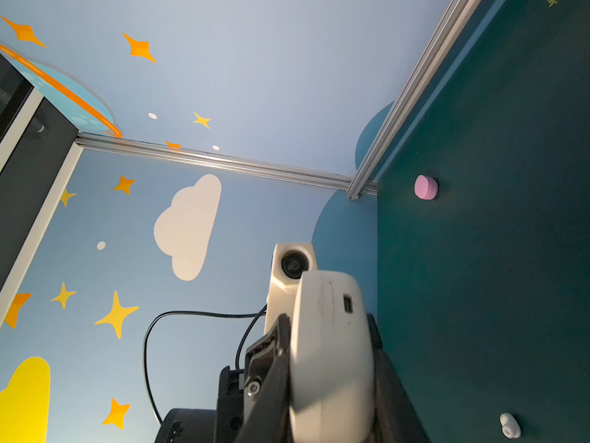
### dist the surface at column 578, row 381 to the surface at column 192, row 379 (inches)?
Roughly 29.5 inches

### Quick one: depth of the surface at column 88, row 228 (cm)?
Roughly 81.6 centimetres

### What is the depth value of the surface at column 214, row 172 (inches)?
Roughly 35.5 inches

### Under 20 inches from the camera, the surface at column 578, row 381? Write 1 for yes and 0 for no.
1

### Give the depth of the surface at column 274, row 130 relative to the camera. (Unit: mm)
Roughly 745 millimetres

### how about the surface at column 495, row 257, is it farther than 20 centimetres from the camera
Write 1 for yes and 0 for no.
1

